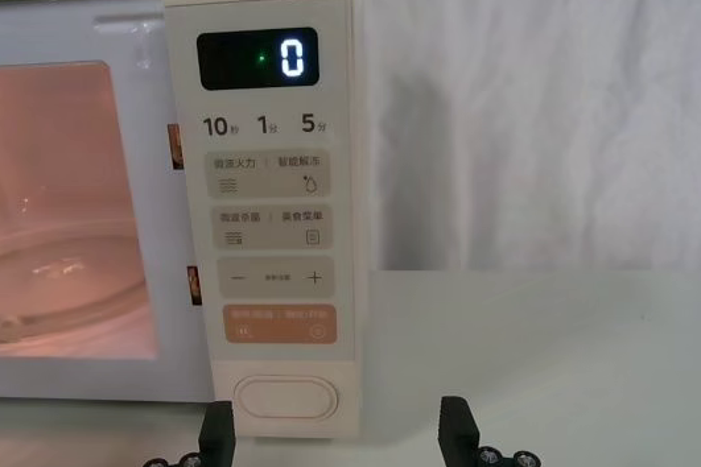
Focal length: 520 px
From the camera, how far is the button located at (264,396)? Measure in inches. 11.3 inches
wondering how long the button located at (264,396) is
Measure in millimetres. 57 millimetres
